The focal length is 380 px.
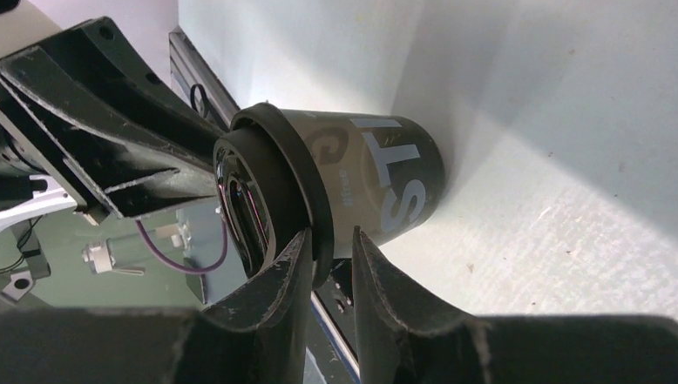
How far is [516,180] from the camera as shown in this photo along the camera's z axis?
176 millimetres

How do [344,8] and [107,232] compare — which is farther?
[107,232]

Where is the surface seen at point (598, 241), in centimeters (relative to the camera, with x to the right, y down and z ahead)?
(10.5, 2.0, 15.1)

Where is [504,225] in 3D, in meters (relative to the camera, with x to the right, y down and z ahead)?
(0.081, 0.016, 0.185)

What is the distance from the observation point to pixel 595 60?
0.140m

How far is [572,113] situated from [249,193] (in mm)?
139

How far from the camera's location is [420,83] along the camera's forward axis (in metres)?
0.213

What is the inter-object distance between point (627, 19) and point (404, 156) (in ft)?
0.321

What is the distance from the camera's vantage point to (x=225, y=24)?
17.40 inches

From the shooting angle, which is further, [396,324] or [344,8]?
[344,8]

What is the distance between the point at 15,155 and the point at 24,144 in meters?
0.046

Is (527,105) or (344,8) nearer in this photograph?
(527,105)

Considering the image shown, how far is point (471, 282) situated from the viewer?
209 millimetres

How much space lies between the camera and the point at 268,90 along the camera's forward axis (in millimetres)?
377

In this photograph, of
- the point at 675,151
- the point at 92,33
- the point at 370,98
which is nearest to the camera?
the point at 675,151

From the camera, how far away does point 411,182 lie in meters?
0.188

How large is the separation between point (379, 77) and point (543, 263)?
14.3 cm

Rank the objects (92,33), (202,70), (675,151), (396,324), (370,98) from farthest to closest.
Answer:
1. (202,70)
2. (370,98)
3. (92,33)
4. (675,151)
5. (396,324)

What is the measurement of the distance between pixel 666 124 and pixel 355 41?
17.9 cm

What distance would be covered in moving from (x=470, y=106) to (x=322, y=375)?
1.037 feet

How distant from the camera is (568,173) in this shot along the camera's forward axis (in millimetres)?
156

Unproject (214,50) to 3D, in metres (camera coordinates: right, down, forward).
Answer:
(-0.163, -0.186, 0.490)

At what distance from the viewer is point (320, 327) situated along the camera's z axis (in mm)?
374
